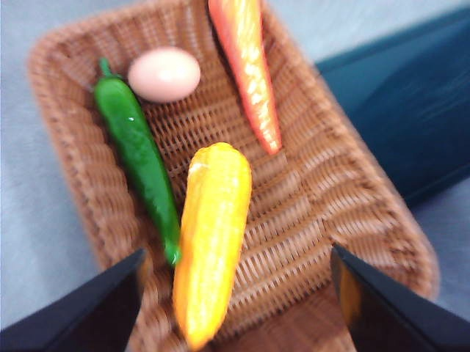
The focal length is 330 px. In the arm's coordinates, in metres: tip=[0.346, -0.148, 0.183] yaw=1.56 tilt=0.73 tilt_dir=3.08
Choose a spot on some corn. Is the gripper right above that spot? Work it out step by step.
Corn: at (212, 239)
Going straight down, the gripper lands at: (235, 280)
Offset right in the image ≈ -0.015 m
Offset up in the image ≈ 0.025 m
Image right, in the arm's axes = (cos(yaw), sin(yaw)) = (cos(1.56), sin(1.56)) = (0.011, 1.000)
Image up, in the arm's axes = (-sin(yaw), cos(yaw)) = (-1.000, 0.011)
Move = offset right × image right + offset up × image up = -0.015 × (0.011, 1.000) + 0.025 × (-1.000, 0.011) = (-0.025, -0.015) m
Target = tip + move = (0.346, -0.148) + (-0.025, -0.015) = (0.321, -0.163) m
Distance to move = √((-0.025)² + (-0.015)²) = 0.029 m
Lined up (within 0.02 m)? 0.029 ≥ 0.02, so no
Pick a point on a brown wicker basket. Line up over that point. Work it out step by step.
Brown wicker basket: at (352, 191)
Going straight down, the gripper lands at: (235, 280)
Offset right in the image ≈ 0.089 m
Offset up in the image ≈ 0.064 m
Image right, in the arm's axes = (cos(yaw), sin(yaw)) = (cos(1.56), sin(1.56)) = (0.011, 1.000)
Image up, in the arm's axes = (-sin(yaw), cos(yaw)) = (-1.000, 0.011)
Move = offset right × image right + offset up × image up = 0.089 × (0.011, 1.000) + 0.064 × (-1.000, 0.011) = (-0.063, 0.090) m
Target = tip + move = (0.346, -0.148) + (-0.063, 0.090) = (0.283, -0.058) m
Distance to move = √((-0.063)² + 0.090²) = 0.110 m
Lined up already (within 0.02 m)? 0.110 ≥ 0.02, so no
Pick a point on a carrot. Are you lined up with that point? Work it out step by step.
Carrot: at (250, 74)
Going straight down, the gripper lands at: (235, 280)
Offset right in the image ≈ 0.011 m
Offset up in the image ≈ 0.159 m
Image right, in the arm's axes = (cos(yaw), sin(yaw)) = (cos(1.56), sin(1.56)) = (0.011, 1.000)
Image up, in the arm's axes = (-sin(yaw), cos(yaw)) = (-1.000, 0.011)
Move = offset right × image right + offset up × image up = 0.011 × (0.011, 1.000) + 0.159 × (-1.000, 0.011) = (-0.159, 0.013) m
Target = tip + move = (0.346, -0.148) + (-0.159, 0.013) = (0.187, -0.135) m
Distance to move = √((-0.159)² + 0.013²) = 0.160 m
Lined up (within 0.02 m)? 0.160 ≥ 0.02, so no
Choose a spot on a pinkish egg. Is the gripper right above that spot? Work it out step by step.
Pinkish egg: at (164, 74)
Going straight down, the gripper lands at: (235, 280)
Offset right in the image ≈ -0.058 m
Offset up in the image ≈ 0.156 m
Image right, in the arm's axes = (cos(yaw), sin(yaw)) = (cos(1.56), sin(1.56)) = (0.011, 1.000)
Image up, in the arm's axes = (-sin(yaw), cos(yaw)) = (-1.000, 0.011)
Move = offset right × image right + offset up × image up = -0.058 × (0.011, 1.000) + 0.156 × (-1.000, 0.011) = (-0.157, -0.056) m
Target = tip + move = (0.346, -0.148) + (-0.157, -0.056) = (0.189, -0.204) m
Distance to move = √((-0.157)² + (-0.056)²) = 0.167 m
Lined up (within 0.02 m)? 0.167 ≥ 0.02, so no
